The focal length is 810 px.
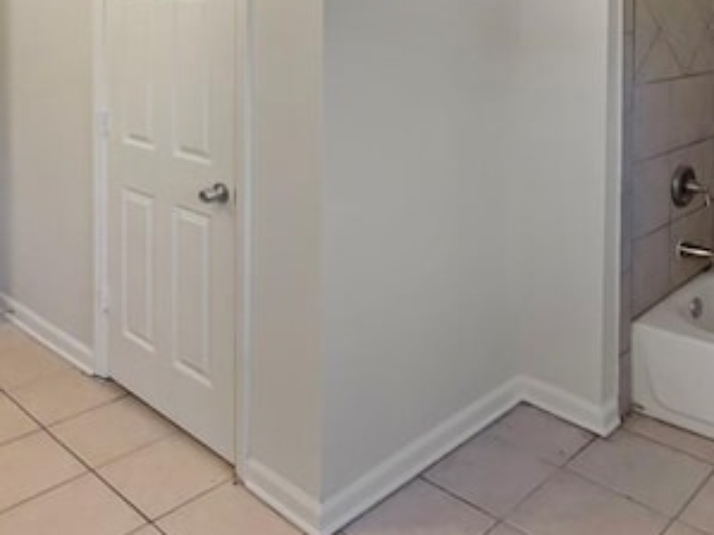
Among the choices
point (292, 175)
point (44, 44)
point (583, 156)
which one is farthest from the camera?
point (44, 44)

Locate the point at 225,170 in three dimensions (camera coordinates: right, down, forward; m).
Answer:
(-0.41, -0.30, 2.54)

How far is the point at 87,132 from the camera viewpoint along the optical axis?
3171mm

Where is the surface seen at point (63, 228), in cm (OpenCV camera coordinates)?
(-124, -17, 342)

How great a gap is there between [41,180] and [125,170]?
29.5 inches

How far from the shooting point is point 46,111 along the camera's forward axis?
3.41 metres

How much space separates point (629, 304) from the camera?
2.93 meters

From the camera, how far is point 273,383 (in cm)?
246

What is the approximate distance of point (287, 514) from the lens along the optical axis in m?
2.42

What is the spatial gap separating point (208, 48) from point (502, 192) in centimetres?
114

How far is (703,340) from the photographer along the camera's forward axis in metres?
2.83

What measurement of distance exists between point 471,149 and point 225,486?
136 cm

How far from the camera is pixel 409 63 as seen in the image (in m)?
2.44

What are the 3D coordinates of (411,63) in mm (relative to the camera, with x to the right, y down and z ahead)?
(162, -610, 2444)

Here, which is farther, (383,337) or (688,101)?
(688,101)

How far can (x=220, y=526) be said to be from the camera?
237cm

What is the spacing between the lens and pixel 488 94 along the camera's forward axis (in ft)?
9.12

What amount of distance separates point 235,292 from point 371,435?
0.62 metres

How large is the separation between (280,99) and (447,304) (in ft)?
3.00

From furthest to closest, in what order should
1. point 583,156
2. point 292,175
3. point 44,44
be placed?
point 44,44
point 583,156
point 292,175

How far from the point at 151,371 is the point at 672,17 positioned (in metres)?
2.30

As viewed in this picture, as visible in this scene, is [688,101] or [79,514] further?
[688,101]
